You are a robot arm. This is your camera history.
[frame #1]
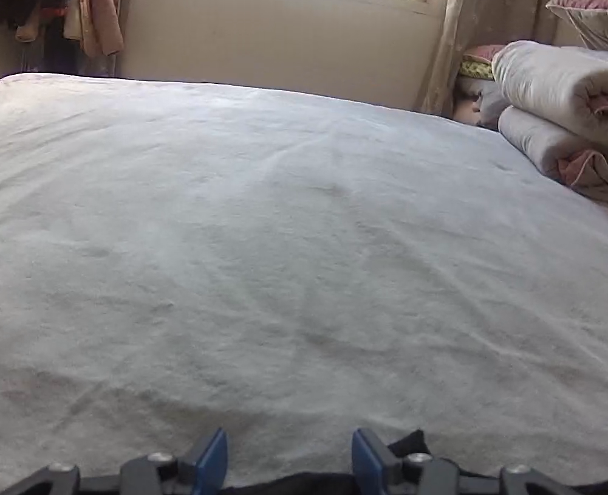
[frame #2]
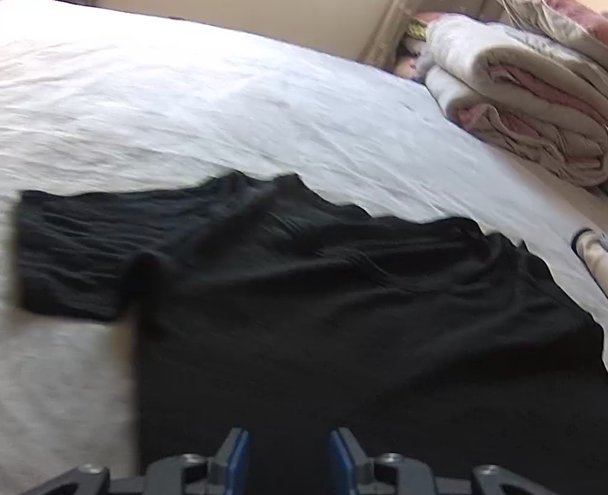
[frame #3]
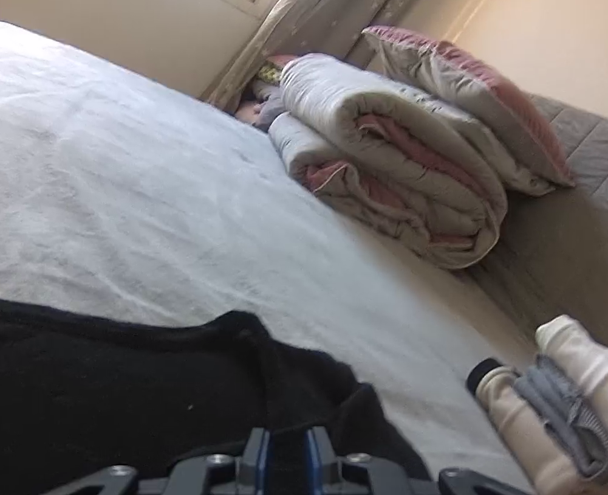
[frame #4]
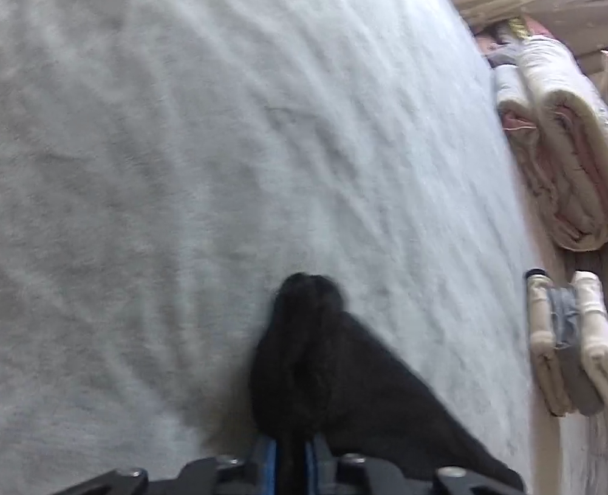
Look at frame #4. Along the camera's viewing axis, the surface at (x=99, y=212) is 137 mm out.
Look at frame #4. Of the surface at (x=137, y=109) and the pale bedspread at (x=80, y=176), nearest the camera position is the pale bedspread at (x=80, y=176).
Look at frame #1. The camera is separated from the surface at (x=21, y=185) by 371 mm.
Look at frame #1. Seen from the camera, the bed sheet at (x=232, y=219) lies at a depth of 343 mm.
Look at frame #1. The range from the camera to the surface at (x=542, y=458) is 166 mm.
